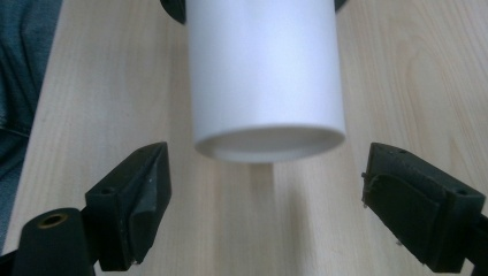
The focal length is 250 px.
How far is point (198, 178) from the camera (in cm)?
14.1
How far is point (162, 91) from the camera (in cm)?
15.6
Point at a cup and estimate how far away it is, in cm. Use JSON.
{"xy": [265, 75], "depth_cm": 7.5}
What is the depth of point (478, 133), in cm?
16.3
